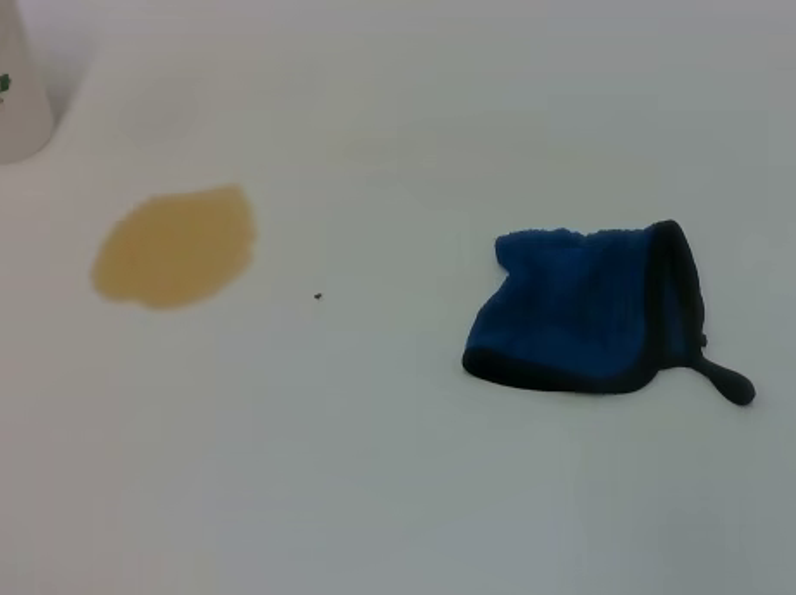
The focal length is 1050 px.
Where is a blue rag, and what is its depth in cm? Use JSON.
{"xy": [594, 311], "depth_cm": 58.0}
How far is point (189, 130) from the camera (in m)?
0.664
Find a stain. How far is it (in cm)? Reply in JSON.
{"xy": [180, 245], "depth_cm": 61.3}
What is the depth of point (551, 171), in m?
0.644
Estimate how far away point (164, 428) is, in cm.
54.7
